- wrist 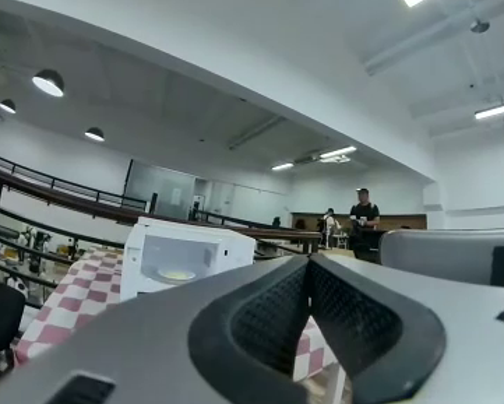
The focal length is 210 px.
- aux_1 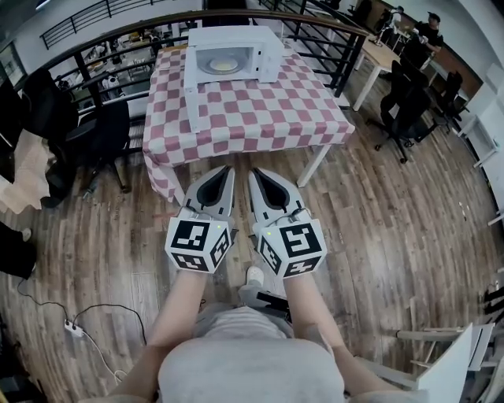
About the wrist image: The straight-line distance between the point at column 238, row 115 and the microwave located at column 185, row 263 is 4.31m.
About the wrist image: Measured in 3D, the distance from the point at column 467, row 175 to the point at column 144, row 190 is 7.89m.
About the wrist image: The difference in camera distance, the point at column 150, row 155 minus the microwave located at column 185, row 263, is 4.67m.
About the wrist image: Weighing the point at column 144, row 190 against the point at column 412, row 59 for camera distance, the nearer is the point at column 412, row 59.
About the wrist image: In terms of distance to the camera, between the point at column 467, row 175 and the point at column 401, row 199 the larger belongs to the point at column 401, row 199.
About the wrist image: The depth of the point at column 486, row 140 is 2.44m.
